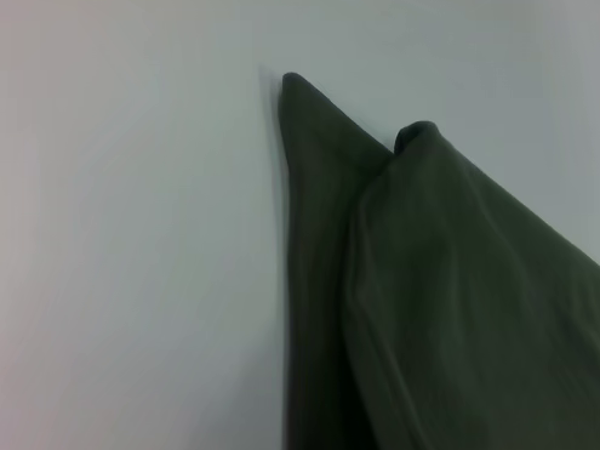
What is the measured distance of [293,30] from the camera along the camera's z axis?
32.8cm

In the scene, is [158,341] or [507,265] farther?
[507,265]

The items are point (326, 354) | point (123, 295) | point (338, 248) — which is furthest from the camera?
point (338, 248)

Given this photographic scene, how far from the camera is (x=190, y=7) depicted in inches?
10.96

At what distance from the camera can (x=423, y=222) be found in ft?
1.056

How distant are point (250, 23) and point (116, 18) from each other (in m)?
0.073

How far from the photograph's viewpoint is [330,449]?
220 millimetres

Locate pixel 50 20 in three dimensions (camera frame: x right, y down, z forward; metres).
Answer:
(-0.074, -0.061, 0.223)

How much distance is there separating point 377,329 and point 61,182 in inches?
4.63

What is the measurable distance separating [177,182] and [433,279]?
0.124 metres

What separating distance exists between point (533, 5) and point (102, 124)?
1.797 feet

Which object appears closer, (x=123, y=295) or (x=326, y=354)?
(x=123, y=295)

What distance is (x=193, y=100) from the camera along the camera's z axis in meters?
0.253

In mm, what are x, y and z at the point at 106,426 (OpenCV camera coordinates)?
(-45, 47, 172)

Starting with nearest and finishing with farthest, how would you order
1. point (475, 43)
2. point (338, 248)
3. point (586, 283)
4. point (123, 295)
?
1. point (123, 295)
2. point (338, 248)
3. point (586, 283)
4. point (475, 43)

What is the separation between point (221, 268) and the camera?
22.4cm

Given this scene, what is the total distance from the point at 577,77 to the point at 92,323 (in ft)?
1.911

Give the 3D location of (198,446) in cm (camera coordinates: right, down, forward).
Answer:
(-2.6, 5.6, 18.7)

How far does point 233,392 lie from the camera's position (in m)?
0.204

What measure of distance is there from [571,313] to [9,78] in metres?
0.309

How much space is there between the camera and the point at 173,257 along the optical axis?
212 mm

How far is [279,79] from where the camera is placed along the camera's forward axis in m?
0.300

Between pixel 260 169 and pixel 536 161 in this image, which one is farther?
pixel 536 161
